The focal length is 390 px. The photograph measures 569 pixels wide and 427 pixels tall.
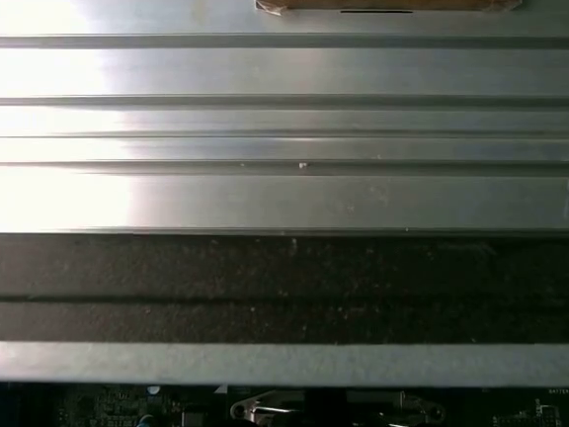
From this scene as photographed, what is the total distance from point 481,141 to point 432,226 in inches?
2.39

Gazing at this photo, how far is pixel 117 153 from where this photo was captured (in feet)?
0.763

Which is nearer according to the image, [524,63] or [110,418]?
[110,418]

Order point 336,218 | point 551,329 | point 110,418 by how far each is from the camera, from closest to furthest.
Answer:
1. point 551,329
2. point 110,418
3. point 336,218

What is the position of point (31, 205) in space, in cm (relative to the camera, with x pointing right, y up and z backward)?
(-15.1, 0.5, -22.8)

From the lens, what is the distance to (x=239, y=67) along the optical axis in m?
0.239

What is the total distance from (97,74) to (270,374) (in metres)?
0.245

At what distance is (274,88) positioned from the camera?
0.781 feet

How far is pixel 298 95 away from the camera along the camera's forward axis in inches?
9.37

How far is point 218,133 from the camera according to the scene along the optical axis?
0.771ft

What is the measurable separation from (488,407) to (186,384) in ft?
0.634

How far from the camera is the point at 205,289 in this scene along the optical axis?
48 millimetres

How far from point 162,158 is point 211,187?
35 mm

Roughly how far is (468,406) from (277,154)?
16.6 centimetres

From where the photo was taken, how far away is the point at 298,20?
0.242 m

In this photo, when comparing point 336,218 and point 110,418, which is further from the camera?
point 336,218

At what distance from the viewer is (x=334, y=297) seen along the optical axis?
0.159ft

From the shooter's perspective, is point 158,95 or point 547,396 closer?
point 547,396

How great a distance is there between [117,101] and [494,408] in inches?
10.44

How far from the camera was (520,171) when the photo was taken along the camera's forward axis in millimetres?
235

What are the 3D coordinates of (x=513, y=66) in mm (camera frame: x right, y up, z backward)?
(141, 91, -242)

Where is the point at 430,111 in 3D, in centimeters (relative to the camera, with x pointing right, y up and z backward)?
(8.8, 6.2, -23.8)

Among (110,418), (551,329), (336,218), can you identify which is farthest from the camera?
(336,218)
